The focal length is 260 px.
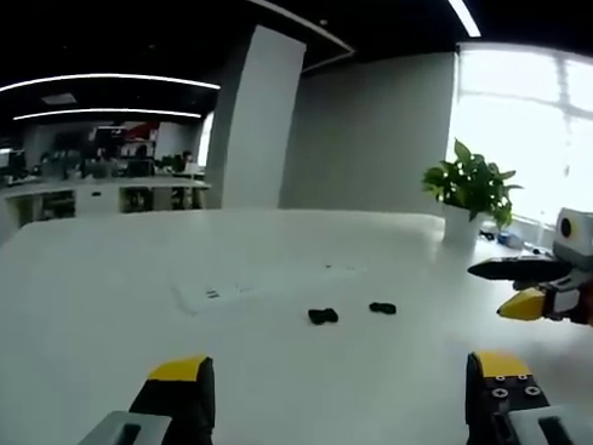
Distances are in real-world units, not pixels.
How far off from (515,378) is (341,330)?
7.75 inches

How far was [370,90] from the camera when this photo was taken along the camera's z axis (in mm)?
2632

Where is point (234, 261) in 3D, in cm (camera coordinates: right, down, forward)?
(-9.9, 6.0, 39.5)

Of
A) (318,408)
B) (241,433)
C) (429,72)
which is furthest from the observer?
(429,72)

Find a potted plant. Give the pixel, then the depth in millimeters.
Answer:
(471, 192), 680 millimeters

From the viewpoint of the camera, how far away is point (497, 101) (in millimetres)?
1693

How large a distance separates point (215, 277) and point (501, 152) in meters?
2.521

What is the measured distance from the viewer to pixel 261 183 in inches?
106.76

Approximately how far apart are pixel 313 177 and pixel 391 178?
108.2cm

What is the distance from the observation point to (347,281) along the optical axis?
0.365m

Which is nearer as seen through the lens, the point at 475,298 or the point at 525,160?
the point at 475,298

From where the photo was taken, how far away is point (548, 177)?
1367 mm

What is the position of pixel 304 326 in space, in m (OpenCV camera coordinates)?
(0.007, 0.103, 0.241)

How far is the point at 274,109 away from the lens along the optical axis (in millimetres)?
2604

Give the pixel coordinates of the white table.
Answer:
(80, 300)

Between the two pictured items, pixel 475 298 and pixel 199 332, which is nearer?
pixel 199 332

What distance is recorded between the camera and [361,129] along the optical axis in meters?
2.728

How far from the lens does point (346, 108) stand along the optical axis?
9.441ft

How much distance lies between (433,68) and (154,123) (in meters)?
5.360
